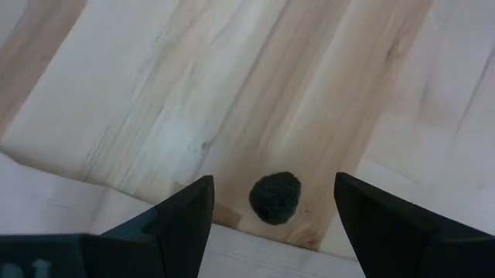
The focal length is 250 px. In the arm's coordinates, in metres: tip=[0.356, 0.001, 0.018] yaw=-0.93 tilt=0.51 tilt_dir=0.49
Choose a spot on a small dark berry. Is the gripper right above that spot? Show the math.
Small dark berry: at (276, 198)
Going straight down, the gripper lands at: (269, 184)
Offset right in the picture ≈ 0.003 m
Offset up in the picture ≈ -0.006 m
Picture right, in the arm's axes = (cos(yaw), sin(yaw)) = (cos(-0.93), sin(-0.93)) = (0.598, -0.802)
Picture up, in the arm's axes = (-sin(yaw), cos(yaw)) = (0.802, 0.598)
Move = offset right × picture right + offset up × picture up = 0.003 × (0.598, -0.802) + (-0.006) × (0.802, 0.598) = (-0.003, -0.006) m
Goal = tip + move = (0.356, 0.001) + (-0.003, -0.006) = (0.353, -0.005) m
Distance to move = √((-0.003)² + (-0.006)²) = 0.007 m
Lined up (within 0.02 m)? 0.007 < 0.02, so yes
